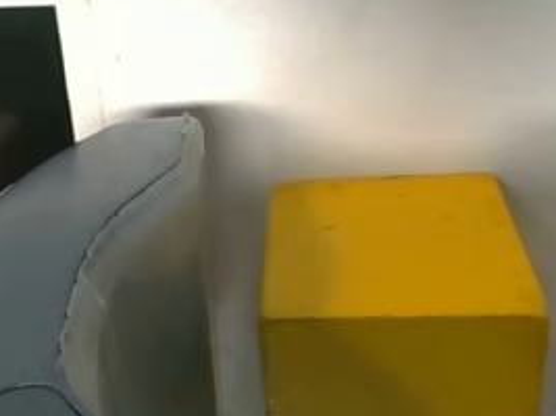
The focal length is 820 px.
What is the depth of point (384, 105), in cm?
13.8
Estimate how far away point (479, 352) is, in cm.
11.3
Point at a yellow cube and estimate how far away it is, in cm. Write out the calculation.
Pixel: (402, 302)
Endpoints: (260, 319), (543, 306)
Span in pixels = sqrt((543 - 260)**2 + (319 - 306)**2) = 283 px
Actual span ~ 3.9 cm
Depth = focal length * actual span / span in pixels = 820 * 3.9 / 283 = 11.3 cm
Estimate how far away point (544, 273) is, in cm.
15.1
